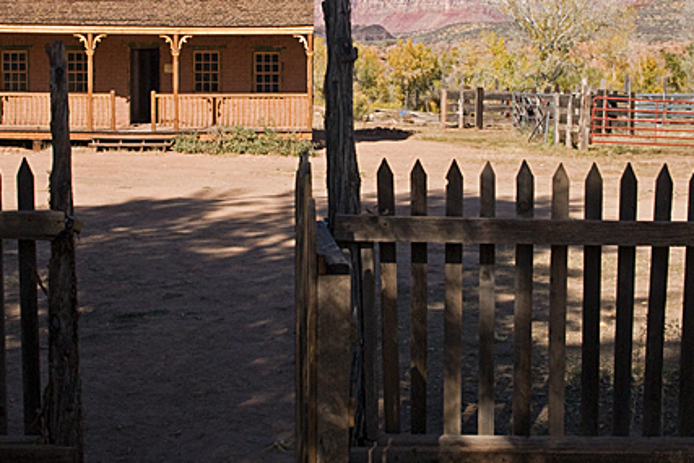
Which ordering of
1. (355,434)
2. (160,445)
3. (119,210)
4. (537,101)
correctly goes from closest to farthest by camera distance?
1. (355,434)
2. (160,445)
3. (119,210)
4. (537,101)

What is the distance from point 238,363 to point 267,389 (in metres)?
0.52

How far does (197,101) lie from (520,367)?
67.9 feet

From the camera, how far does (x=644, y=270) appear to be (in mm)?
8182

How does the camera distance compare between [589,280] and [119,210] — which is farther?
[119,210]

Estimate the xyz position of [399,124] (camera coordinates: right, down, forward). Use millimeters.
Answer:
(2183, -4525, 37614)

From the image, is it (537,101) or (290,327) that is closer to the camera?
(290,327)

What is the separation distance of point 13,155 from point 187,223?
40.7ft

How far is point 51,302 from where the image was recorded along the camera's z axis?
11.6 ft

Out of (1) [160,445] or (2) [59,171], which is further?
(1) [160,445]

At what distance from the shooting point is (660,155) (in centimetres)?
2274

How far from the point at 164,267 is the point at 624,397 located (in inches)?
219

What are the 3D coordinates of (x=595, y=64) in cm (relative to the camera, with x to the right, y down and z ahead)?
(1930, -1303, 6956)

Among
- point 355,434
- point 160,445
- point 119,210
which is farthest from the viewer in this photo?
point 119,210

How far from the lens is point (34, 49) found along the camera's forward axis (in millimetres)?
24891

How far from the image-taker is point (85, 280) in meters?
7.88

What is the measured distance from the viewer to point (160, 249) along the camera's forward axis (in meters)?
9.39

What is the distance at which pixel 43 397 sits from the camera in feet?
12.0

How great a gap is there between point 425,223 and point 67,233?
1392mm

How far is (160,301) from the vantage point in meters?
7.14

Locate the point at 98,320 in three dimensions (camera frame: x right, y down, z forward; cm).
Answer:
(-180, 65, 651)

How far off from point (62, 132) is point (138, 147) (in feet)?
66.1

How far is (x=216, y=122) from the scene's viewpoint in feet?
77.0
